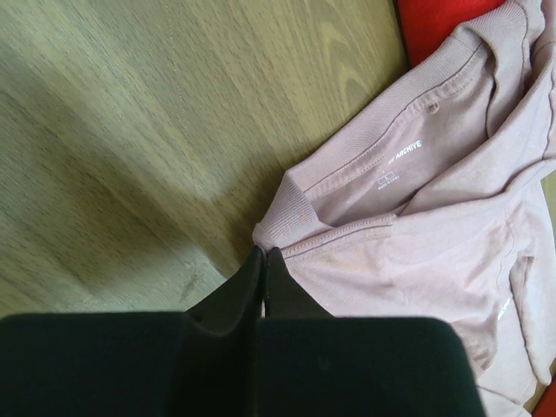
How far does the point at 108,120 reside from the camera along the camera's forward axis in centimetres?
12.4

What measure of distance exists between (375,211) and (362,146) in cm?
4.0

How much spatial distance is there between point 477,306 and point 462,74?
0.211 meters

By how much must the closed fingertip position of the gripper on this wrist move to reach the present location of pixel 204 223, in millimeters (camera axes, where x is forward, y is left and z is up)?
(6, 28, 14)

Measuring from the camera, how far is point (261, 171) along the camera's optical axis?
6.49 inches

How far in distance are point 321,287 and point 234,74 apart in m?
0.116

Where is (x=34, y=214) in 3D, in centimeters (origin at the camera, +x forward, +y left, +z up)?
(11.8, 8.7, -0.1)

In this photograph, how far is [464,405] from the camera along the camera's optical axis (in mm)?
28

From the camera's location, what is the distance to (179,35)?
0.129 meters

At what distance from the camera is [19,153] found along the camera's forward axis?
4.41 inches

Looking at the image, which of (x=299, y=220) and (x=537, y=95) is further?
(x=537, y=95)

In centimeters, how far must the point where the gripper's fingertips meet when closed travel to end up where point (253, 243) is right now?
2.5

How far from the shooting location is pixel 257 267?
0.387ft

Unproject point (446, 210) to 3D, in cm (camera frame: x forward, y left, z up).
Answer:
(20.9, -10.3, 0.1)

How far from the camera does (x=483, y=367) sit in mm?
375

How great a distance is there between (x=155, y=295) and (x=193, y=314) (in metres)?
0.084

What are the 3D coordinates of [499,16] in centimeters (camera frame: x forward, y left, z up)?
(17.1, -11.1, 10.0)

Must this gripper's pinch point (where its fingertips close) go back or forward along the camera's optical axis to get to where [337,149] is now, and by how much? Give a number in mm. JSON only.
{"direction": "forward", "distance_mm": 32}

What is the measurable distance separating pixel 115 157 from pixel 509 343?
1.568 ft

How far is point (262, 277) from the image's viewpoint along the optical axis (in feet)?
0.369

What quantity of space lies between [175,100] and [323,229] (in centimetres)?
9.4

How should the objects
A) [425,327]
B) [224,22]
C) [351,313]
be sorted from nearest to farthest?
[425,327], [224,22], [351,313]

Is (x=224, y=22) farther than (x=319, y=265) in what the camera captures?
No

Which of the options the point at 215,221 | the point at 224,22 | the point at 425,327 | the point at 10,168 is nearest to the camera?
the point at 425,327

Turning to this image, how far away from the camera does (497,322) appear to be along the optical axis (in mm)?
338

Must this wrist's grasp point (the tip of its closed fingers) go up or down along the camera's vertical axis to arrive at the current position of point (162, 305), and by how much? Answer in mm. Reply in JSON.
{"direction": "down", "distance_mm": 24}

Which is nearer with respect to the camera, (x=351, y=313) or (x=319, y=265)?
(x=319, y=265)
